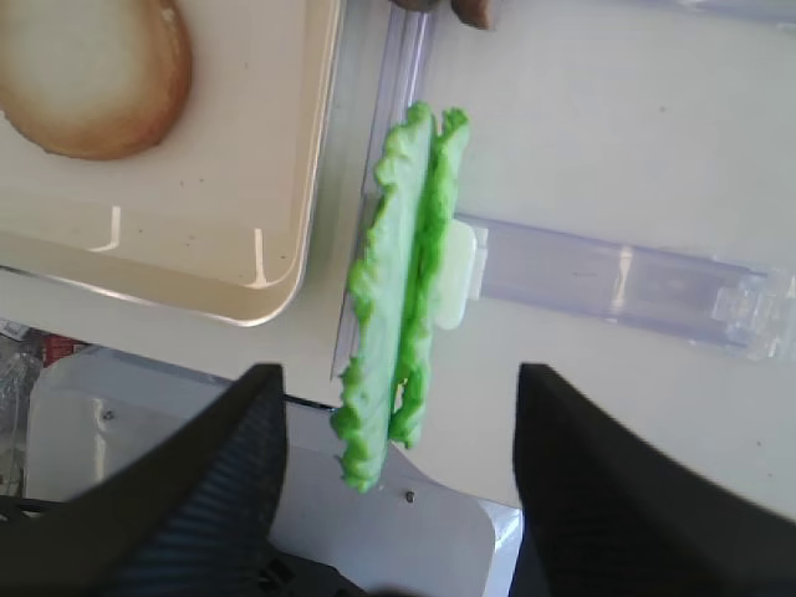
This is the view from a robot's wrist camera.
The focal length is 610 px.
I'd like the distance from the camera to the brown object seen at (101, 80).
26 centimeters
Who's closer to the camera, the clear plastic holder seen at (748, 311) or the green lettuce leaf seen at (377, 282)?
The green lettuce leaf
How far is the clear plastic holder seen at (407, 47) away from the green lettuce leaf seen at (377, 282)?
15 centimeters
